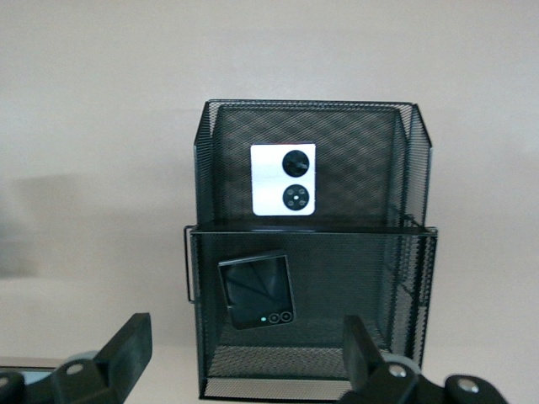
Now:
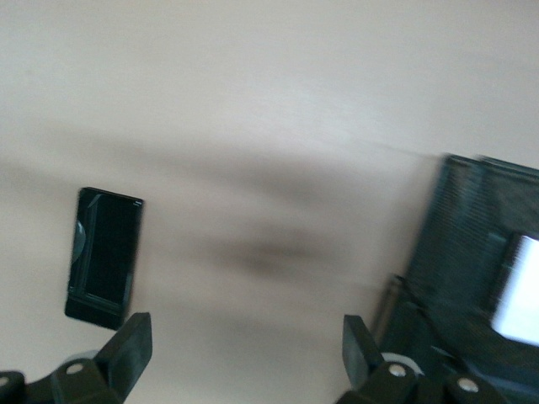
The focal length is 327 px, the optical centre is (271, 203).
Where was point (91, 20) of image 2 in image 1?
out of view
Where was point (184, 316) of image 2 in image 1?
[79, 272]
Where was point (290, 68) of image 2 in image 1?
[95, 72]
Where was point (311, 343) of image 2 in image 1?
[175, 268]
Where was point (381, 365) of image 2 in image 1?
on the gripper
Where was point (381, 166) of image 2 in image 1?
[179, 125]
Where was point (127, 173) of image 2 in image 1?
[6, 176]
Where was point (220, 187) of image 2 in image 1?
[74, 169]
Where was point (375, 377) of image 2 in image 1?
on the gripper
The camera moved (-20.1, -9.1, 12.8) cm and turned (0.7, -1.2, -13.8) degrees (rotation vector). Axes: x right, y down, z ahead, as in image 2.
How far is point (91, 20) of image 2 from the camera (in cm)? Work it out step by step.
Same point in image 1: out of view, so can't triangulate
Depth by eye ≈ 32.7 cm
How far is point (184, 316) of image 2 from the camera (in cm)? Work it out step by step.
Same point in image 1: (79, 272)
Lens distortion: small
Corrected for the turn = (79, 272) rotated by (-0.7, 1.2, 13.8) degrees = (77, 229)
Parallax in x = 77 − 184 = -107 px
Pixels from centre = 77 − 271 = -194 px
Depth = (focal length × move right − pixels from centre × move ahead) / parallax = (327 × (-20.1) − (-194) × 12.8) / (-107) = (-6572.7 − (-2483.2)) / (-107) = -4089.5 / (-107) = 38.2 cm
